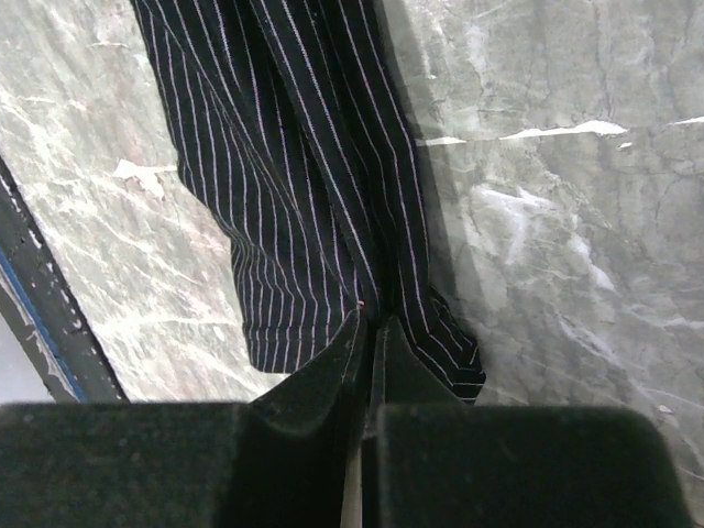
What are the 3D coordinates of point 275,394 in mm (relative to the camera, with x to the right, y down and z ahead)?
(-13, 23, 85)

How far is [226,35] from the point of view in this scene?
0.472 feet

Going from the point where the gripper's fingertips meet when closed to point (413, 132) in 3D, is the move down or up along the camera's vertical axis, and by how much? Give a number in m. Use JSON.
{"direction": "up", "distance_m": 0.056}

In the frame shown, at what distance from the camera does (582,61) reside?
106mm

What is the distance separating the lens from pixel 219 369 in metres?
0.26

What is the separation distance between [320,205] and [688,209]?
0.335 feet

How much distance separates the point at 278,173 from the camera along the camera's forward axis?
152mm

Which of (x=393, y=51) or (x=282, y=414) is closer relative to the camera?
(x=282, y=414)

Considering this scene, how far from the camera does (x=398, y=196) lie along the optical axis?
14.2 cm

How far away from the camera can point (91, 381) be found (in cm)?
37.3

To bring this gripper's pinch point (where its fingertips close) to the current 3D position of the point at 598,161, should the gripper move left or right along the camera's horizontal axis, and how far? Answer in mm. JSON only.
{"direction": "right", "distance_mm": 54}

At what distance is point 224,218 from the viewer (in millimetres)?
185

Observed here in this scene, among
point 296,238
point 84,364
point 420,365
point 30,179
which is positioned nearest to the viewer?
point 420,365

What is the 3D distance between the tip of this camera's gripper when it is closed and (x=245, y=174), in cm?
7.1

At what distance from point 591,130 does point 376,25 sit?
0.06 meters

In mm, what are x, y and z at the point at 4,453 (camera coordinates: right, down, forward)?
(-23, 13, 34)

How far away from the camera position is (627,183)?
11.2 centimetres

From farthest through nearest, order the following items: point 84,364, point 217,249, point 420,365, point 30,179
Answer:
point 84,364, point 30,179, point 217,249, point 420,365

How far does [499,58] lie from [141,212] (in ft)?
0.60

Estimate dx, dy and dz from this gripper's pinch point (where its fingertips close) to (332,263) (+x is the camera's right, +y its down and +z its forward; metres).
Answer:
(-0.013, -0.018, 0.010)

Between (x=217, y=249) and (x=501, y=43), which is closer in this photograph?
(x=501, y=43)

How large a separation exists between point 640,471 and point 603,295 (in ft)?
0.37

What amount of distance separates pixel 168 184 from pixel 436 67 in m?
0.14

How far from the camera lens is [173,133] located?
18.2 centimetres

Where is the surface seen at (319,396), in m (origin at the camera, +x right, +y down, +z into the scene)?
(-0.005, 0.022, 0.082)

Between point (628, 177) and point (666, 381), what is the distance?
0.203 ft
